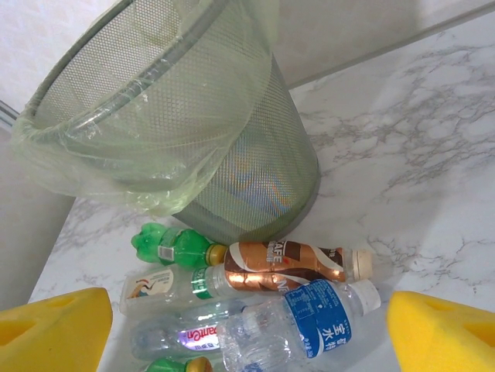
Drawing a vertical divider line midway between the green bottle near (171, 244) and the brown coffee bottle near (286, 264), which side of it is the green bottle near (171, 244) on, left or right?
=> Left
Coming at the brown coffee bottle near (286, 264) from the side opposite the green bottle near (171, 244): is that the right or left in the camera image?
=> Right
